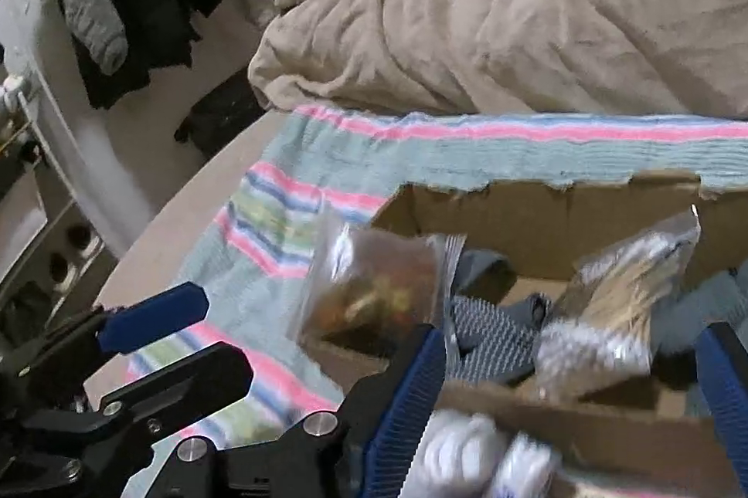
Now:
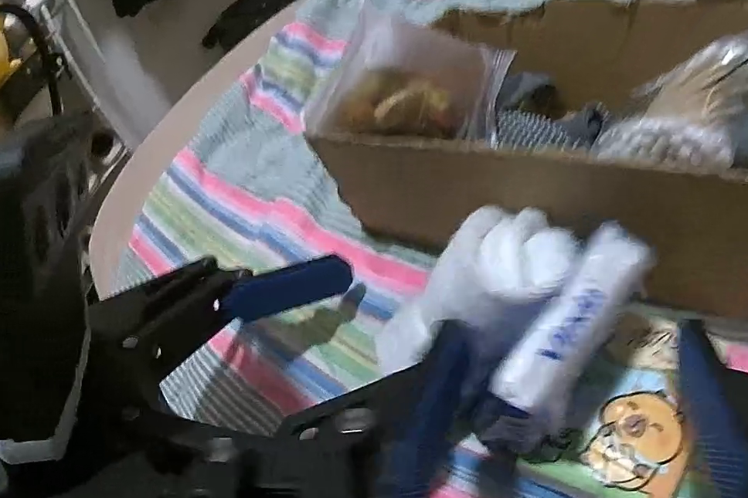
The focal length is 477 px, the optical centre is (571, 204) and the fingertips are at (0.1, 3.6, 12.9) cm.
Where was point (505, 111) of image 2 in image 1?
[460, 297]
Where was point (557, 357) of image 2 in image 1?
out of view
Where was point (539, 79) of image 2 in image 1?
[490, 256]
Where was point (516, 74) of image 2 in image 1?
[468, 254]
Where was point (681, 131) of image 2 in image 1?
[605, 345]
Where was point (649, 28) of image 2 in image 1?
[586, 211]
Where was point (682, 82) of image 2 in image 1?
[611, 280]
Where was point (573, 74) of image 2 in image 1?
[521, 248]
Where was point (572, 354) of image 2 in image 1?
out of view
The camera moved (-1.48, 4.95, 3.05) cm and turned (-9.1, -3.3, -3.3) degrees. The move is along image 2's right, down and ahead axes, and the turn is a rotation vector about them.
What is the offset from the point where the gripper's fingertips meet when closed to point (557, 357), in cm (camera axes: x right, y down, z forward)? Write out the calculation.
In image 1: out of view, so can't triangulate
Estimated depth: about 10.8 cm
Right of the camera = (x - centre x) * depth / focal length = (557 - 571) * 10.8 / 477 = -0.3 cm
Down from the camera = (y - centre y) * depth / focal length = (357 - 204) * 10.8 / 477 = 3.5 cm
From the fingertips = (right, down, depth) - fingertips = (-0.3, 3.5, 10.8) - (0.1, 3.6, 12.9) = (-0.4, -0.1, -2.1) cm
Would the fingertips close on that exact spot? yes
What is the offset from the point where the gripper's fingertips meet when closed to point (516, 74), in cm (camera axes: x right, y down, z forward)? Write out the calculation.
In image 1: (468, 254)
Lens distortion: small
Without the rotation = (468, 254) rotated by (9.1, 3.3, 3.3) degrees = (496, 173)
Parallax in y = 173 - 74 = 99 px
Pixels from centre = 173 - 204 = -31 px
Depth = (focal length * move down - pixels from centre * move ahead) / parallax = (477 * 4.95 - (-31) * 3.05) / 99 = (2361.15 - (-94.55)) / 99 = 2455.7 / 99 = 24.8 cm
Right of the camera: about -2.9 cm
Down from the camera: about -7.0 cm
From the fingertips = (right, down, depth) - fingertips = (-2.9, -7.0, 24.8) - (0.1, 3.6, 12.9) = (-3.0, -10.6, 11.9) cm
Would the fingertips close on that exact spot? no
